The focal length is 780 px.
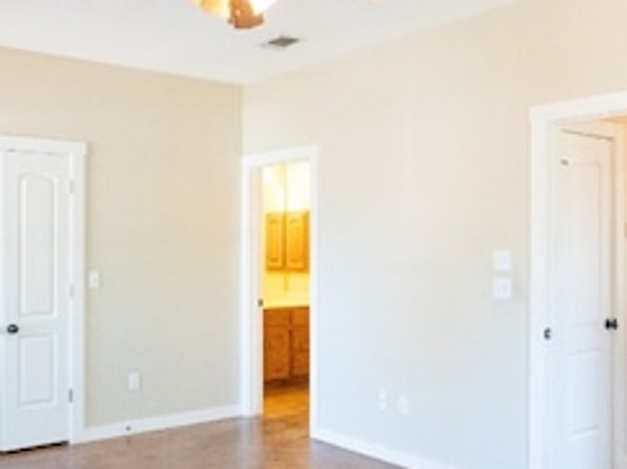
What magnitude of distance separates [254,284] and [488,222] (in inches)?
98.7

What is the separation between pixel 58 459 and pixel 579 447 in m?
3.34

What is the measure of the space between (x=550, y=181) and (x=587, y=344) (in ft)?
3.34

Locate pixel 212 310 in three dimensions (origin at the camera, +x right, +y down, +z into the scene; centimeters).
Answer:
(-81, 62, 633)

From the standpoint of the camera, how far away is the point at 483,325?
4497 millimetres

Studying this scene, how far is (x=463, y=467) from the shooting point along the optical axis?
459cm

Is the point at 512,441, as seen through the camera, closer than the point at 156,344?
Yes

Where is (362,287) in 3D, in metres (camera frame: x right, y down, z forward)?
(0.34, 0.37, 5.33)

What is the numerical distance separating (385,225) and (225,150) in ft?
6.08

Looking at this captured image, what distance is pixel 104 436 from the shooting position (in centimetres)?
572

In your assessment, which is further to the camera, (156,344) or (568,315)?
(156,344)

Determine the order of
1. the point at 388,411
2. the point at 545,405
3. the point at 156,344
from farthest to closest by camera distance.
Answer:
the point at 156,344 > the point at 388,411 > the point at 545,405

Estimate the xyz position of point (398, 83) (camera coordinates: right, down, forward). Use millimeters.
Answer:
(555, -972, 5039)

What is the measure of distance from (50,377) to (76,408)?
0.30 metres

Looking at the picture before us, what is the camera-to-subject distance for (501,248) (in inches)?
173

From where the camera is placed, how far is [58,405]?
5543 millimetres

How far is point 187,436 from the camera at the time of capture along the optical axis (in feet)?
19.0

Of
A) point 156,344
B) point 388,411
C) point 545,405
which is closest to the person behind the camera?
point 545,405

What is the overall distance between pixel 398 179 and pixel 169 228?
6.63 feet

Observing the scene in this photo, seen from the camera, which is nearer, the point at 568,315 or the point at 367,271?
the point at 568,315

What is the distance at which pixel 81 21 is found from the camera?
4.74m

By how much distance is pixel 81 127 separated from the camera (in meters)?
5.69

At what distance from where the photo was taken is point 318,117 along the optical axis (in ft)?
18.7
